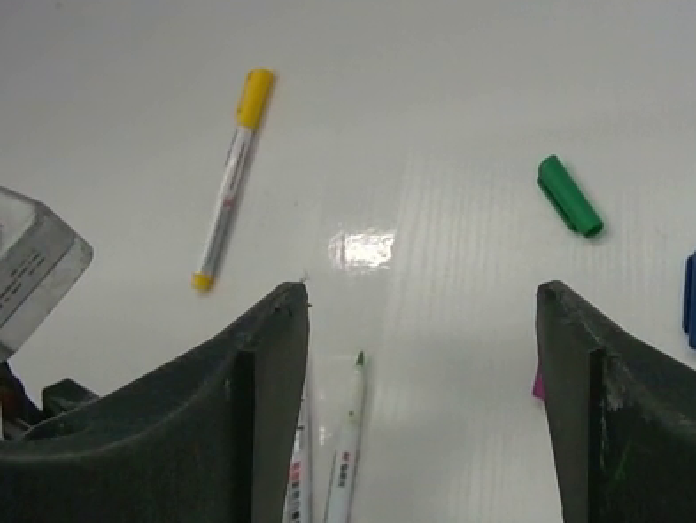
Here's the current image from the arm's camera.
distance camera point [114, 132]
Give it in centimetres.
49.7 cm
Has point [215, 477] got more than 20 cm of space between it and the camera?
no
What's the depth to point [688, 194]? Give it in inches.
11.2 in
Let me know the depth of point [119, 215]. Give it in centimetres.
46.6 cm
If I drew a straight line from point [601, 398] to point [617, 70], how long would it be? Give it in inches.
10.7 in
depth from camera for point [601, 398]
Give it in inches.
3.6 in
